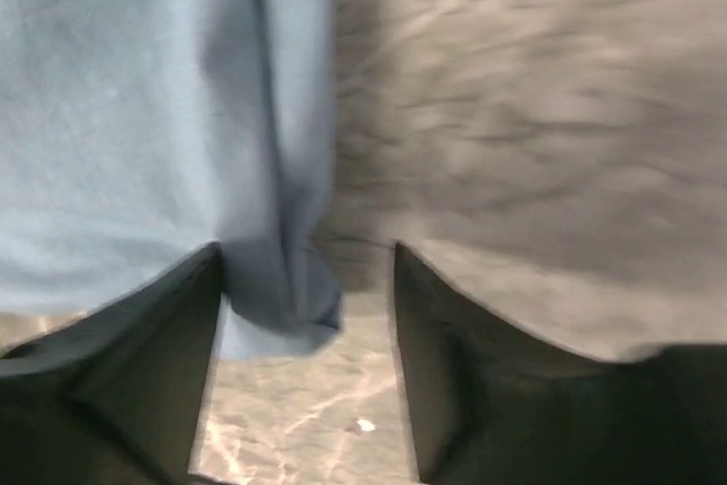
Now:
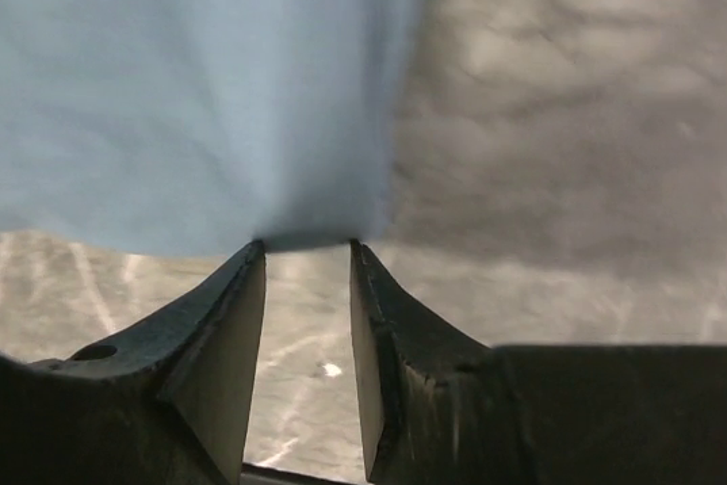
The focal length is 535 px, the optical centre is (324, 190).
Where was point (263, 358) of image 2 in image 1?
[304, 409]
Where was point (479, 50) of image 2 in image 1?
[456, 155]
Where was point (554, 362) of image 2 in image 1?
on the gripper
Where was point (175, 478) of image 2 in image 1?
on the gripper
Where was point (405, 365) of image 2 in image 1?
on the gripper
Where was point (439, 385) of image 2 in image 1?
on the gripper
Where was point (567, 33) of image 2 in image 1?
[533, 139]
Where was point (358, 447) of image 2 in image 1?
out of view
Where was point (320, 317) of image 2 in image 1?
[349, 377]
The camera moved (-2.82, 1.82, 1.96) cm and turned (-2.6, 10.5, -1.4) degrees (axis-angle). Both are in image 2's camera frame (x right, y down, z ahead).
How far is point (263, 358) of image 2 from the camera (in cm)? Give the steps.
Same point in image 1: (304, 409)
Lens distortion: small
Corrected for the turn = (304, 409) rotated by (2.6, -10.5, 1.4) degrees = (200, 384)
Parallax in x = 200 - 263 = -63 px
Pixels from centre = 200 - 324 = -124 px
Depth = (focal length · move right - pixels from centre · move ahead) / parallax = (535 · (-2.82) - (-124) · 1.96) / (-63) = (-1508.7 - (-243.04)) / (-63) = -1265.66 / (-63) = 20.1 cm
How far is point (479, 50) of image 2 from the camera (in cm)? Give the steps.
Same point in image 1: (456, 155)
Lens distortion: small
Corrected for the turn = (456, 155) rotated by (2.6, -10.5, 1.4) degrees = (357, 134)
Parallax in x = 357 - 479 = -122 px
Pixels from centre = 357 - 324 = 33 px
Depth = (focal length · move right - pixels from centre · move ahead) / parallax = (535 · (-2.82) - 33 · 1.96) / (-122) = (-1508.7 - 64.68) / (-122) = -1573.38 / (-122) = 12.9 cm
